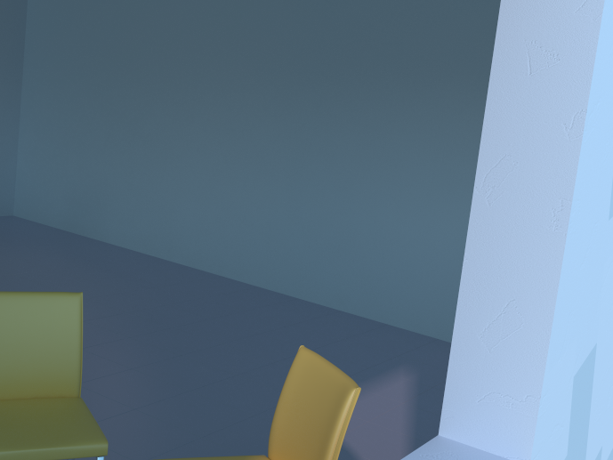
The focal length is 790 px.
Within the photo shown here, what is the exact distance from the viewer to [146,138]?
6.79m

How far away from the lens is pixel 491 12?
5090 millimetres

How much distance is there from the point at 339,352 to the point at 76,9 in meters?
4.46

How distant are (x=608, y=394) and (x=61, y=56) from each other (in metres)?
6.48

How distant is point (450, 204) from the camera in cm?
514

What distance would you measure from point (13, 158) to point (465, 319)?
7125 millimetres

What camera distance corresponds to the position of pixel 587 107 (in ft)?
4.87

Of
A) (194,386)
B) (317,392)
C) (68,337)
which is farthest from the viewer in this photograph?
(194,386)

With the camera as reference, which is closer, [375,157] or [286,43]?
[375,157]

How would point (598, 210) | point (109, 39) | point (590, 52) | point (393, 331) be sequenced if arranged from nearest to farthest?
point (590, 52) → point (598, 210) → point (393, 331) → point (109, 39)

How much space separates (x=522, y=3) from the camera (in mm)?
1539

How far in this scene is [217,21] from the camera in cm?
633

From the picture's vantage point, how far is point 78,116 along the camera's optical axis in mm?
7325

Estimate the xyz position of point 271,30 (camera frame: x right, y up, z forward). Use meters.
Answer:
(-0.27, 1.53, 6.03)

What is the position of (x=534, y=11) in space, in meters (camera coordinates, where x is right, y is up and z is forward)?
(0.44, 0.43, 1.53)

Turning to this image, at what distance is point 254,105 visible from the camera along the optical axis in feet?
19.9

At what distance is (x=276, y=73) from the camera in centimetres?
598

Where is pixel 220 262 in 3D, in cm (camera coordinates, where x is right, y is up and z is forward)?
(-69, -26, 634)

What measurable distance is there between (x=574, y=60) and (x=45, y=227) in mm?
6804

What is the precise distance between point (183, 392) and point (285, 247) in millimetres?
2338

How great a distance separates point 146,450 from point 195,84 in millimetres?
3922

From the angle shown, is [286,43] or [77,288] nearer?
[77,288]
